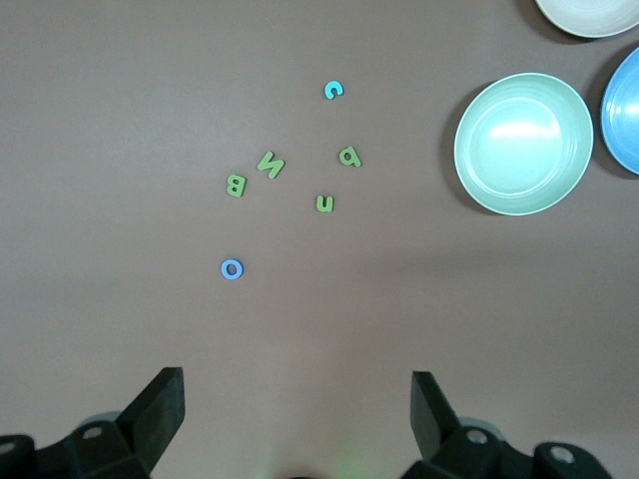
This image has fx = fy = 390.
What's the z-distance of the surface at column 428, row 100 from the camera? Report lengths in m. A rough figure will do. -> 0.56 m
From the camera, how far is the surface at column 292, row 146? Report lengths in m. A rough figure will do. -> 0.58 m
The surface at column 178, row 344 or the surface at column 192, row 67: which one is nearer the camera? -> the surface at column 192, row 67
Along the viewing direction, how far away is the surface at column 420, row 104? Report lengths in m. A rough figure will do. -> 0.56 m
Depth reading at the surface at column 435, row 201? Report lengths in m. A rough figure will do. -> 0.59 m
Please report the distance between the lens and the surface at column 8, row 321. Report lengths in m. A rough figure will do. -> 0.64 m
